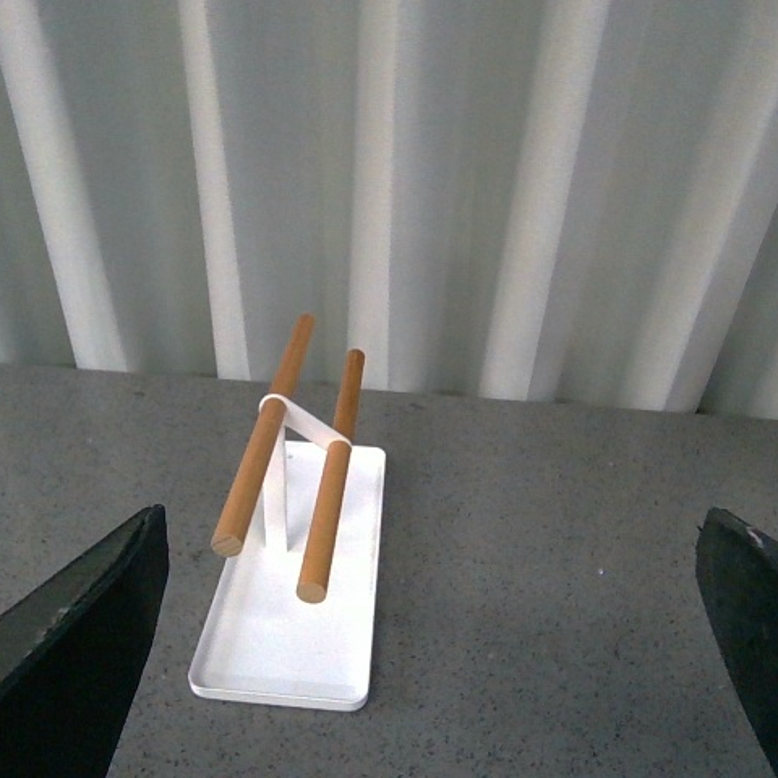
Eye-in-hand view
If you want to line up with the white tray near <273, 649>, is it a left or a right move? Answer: Hmm, left.
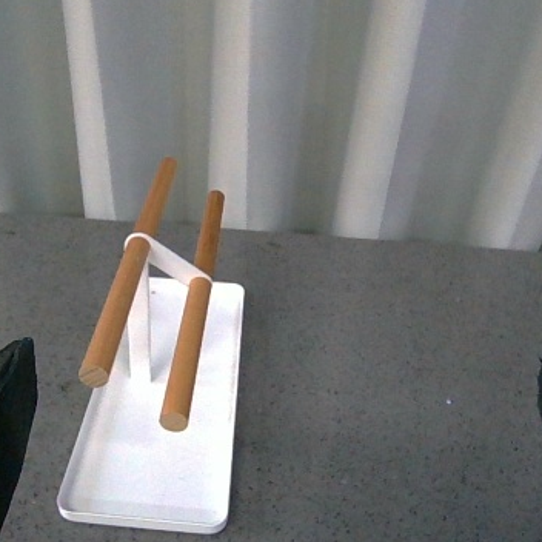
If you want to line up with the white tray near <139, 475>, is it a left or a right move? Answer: Hmm, left.
